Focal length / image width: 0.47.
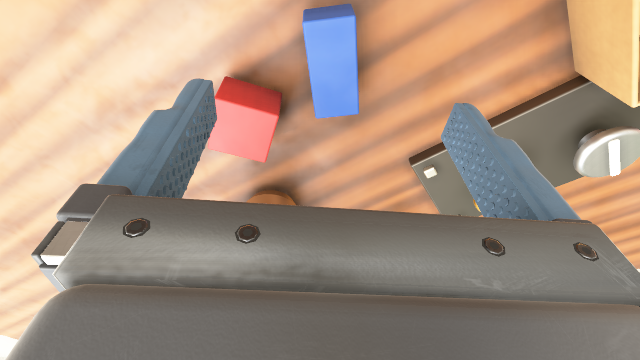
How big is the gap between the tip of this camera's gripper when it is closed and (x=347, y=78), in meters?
0.055

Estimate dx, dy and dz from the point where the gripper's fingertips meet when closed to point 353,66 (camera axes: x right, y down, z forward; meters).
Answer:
(0.013, -0.036, 0.040)

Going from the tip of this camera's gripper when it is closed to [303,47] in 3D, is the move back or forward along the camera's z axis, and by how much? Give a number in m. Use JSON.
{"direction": "forward", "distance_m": 0.060}

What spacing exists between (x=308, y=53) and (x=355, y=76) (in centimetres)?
3.2

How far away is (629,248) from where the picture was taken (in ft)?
1.215

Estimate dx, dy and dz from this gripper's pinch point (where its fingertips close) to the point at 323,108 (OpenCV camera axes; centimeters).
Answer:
(-0.5, -1.4, 5.9)

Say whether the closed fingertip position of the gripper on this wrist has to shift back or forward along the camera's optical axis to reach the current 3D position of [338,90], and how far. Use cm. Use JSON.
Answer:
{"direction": "forward", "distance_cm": 5.1}

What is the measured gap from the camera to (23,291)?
0.408 m

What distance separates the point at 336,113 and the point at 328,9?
62 mm

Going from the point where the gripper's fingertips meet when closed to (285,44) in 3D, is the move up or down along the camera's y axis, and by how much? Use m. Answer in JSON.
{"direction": "up", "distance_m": 0.057}

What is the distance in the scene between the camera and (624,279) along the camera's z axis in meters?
0.062

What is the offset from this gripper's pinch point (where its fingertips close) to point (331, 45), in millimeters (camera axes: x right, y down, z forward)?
(0, -45, 32)

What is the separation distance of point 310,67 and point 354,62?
0.027 m

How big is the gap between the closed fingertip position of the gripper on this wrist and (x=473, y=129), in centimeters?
6.1

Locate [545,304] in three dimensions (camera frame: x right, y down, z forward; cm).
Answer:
(4.1, 2.3, 5.7)

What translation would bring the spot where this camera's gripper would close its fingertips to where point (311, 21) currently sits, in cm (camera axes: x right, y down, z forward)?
(-1.2, -5.4, 2.4)

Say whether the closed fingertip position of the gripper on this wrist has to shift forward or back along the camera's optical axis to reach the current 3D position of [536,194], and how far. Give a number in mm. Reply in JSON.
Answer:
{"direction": "back", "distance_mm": 50}

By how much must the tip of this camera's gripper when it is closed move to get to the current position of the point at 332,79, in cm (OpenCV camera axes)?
(0.1, -3.0, 4.6)

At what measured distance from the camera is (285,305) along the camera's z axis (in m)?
0.050

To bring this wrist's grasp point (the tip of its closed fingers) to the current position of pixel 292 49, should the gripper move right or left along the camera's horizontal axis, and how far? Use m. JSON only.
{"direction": "left", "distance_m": 0.025}
